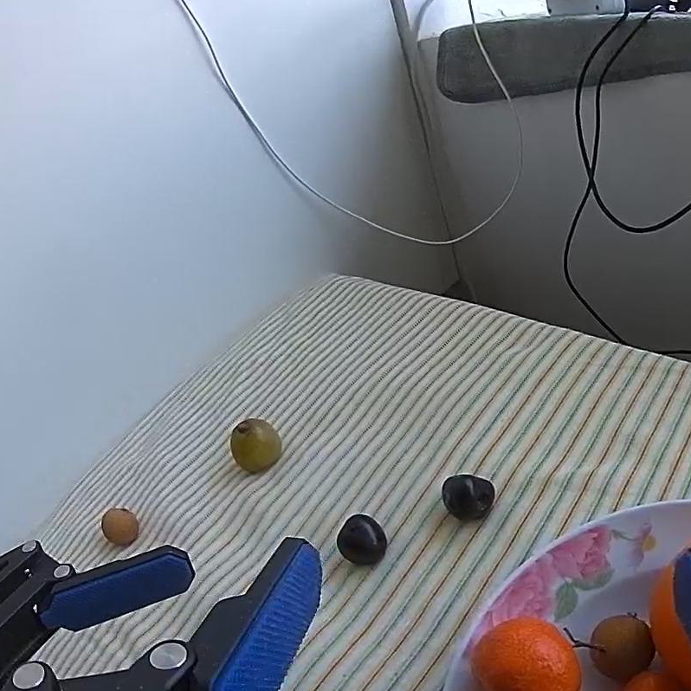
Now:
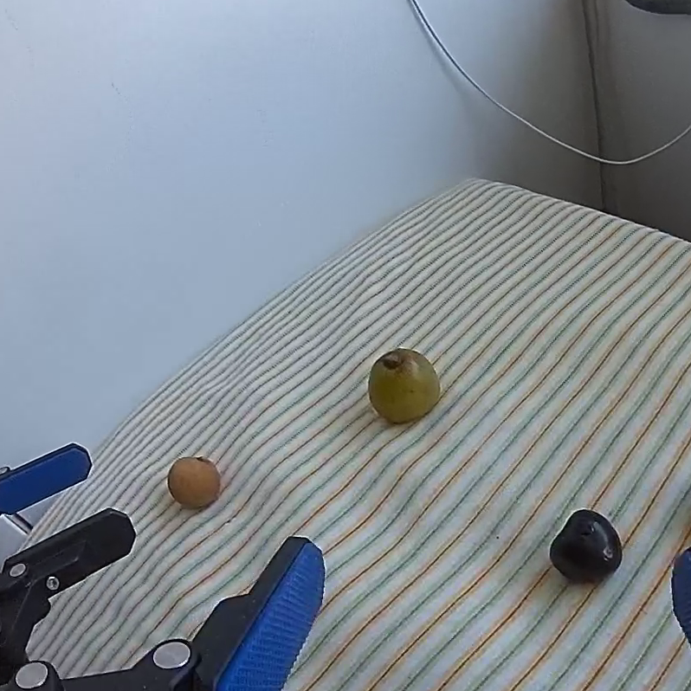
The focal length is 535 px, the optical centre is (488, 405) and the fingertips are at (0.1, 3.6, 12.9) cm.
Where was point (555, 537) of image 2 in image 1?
[338, 535]
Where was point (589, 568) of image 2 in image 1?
[366, 555]
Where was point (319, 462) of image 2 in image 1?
[202, 505]
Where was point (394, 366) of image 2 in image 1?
[244, 431]
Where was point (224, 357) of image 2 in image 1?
[139, 437]
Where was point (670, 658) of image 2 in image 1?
[419, 614]
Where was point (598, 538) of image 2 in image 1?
[367, 533]
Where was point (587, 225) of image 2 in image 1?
[401, 305]
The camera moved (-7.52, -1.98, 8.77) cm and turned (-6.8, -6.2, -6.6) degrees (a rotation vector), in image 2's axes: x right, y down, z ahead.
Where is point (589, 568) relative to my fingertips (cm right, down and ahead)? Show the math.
Same point in image 1: (366, 555)
Lens distortion: too large to triangulate
Estimated depth: about 17.4 cm
Right of the camera: about 3.4 cm
Down from the camera: about 5.6 cm
Offset = (right, down, depth) - fingertips = (3.4, 5.6, 17.4) - (0.1, 3.6, 12.9) = (3.3, 2.0, 4.5) cm
Between the fingers? no
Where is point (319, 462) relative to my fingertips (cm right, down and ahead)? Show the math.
Same point in image 1: (202, 505)
Lens distortion: too large to triangulate
Estimated depth: about 23.8 cm
Right of the camera: about -7.8 cm
Down from the camera: about 2.7 cm
Offset = (right, down, depth) - fingertips = (-7.8, 2.7, 23.8) - (0.1, 3.6, 12.9) = (-7.9, -0.9, 10.9) cm
Between the fingers? no
